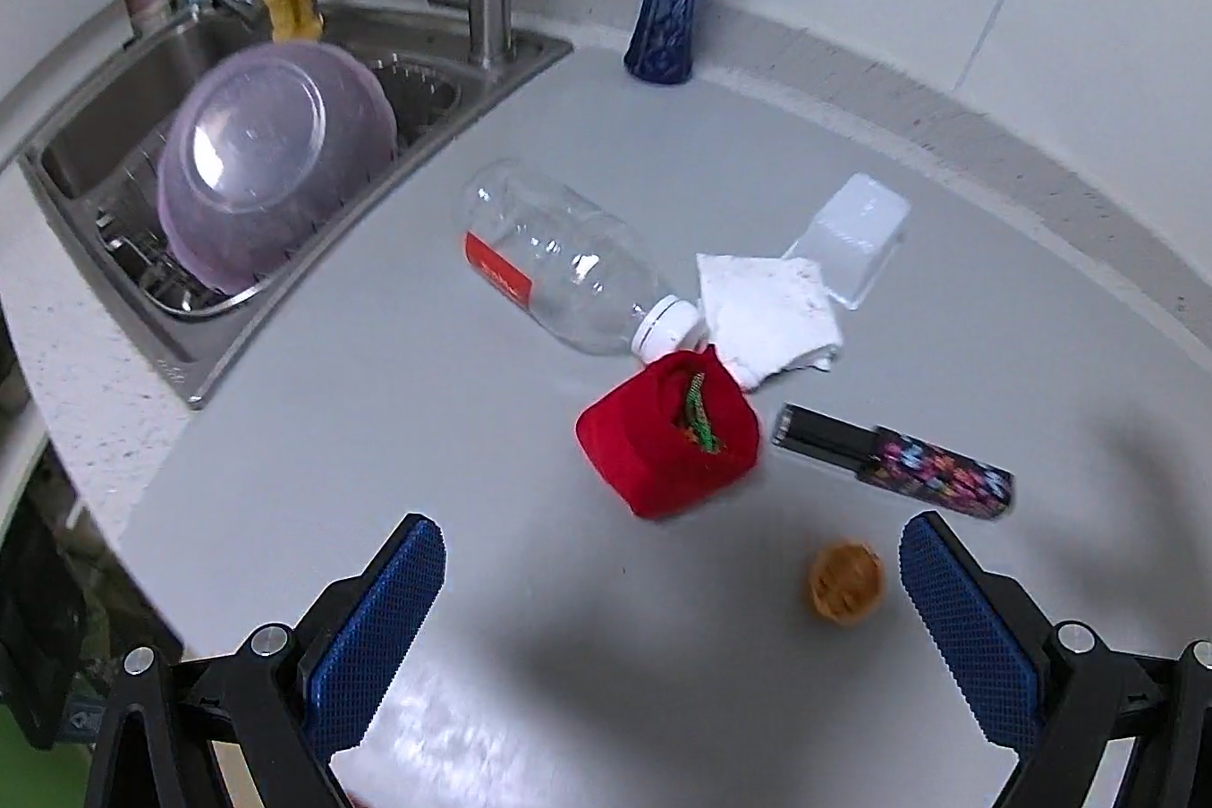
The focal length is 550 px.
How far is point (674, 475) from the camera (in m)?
0.185
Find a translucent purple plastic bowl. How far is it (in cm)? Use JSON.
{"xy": [266, 165], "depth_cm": 26.0}
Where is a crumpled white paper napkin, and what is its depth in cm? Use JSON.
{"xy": [767, 318], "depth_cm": 25.7}
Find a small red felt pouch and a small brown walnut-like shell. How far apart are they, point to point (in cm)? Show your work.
Small red felt pouch: pixel (668, 434), depth ≈ 17.9 cm
Small brown walnut-like shell: pixel (847, 582), depth ≈ 20.7 cm
Difference across the image ≈ 9.9 cm
Depth difference = 20.7 - 17.9 = 2.8 cm
Total distance = √(difference across the image² + depth difference²) = √(9.9² + 2.8²) = 10.3 cm
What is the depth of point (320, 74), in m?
0.276
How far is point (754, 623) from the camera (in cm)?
20.5
